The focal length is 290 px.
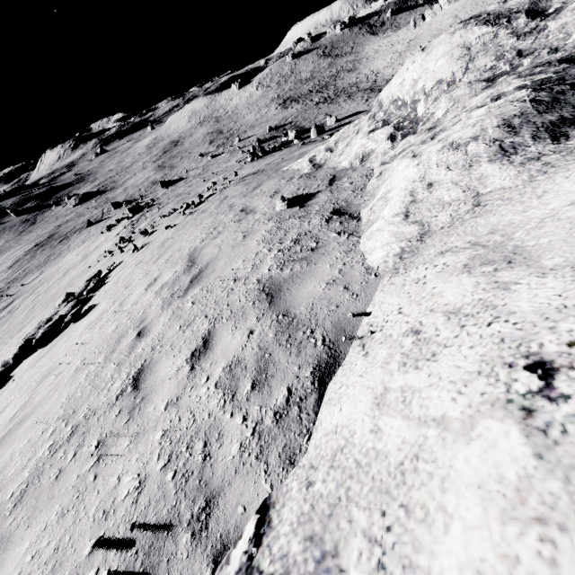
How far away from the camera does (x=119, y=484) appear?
265 cm

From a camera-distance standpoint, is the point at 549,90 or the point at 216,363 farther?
the point at 549,90

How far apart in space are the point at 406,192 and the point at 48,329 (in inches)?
438

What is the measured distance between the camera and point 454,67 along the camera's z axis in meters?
5.82

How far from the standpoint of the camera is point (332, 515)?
5.15ft

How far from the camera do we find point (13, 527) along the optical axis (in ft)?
9.57

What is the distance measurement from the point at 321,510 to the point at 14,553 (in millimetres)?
3107

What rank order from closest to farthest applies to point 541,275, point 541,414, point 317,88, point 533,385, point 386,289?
point 541,414 < point 533,385 < point 541,275 < point 386,289 < point 317,88

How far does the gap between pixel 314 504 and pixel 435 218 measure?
2975 mm

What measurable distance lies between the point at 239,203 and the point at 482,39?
6.97 meters

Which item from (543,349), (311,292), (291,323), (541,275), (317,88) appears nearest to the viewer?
(543,349)

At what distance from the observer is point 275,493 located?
75.9 inches

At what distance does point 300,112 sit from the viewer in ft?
183

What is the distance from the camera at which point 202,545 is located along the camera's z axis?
189cm

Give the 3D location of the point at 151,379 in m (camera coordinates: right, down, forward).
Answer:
(-1.78, 1.20, 3.75)

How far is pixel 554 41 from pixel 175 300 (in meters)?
7.90

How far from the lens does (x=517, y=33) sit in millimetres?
5281

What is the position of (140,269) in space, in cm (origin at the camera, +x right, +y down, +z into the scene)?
(-486, -61, 951)

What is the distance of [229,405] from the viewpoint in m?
2.71

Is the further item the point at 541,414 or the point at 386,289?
the point at 386,289

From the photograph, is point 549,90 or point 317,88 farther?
point 317,88

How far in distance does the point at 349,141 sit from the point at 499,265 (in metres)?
7.51

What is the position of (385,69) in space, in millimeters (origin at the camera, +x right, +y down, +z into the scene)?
(19483, -43148, 56938)
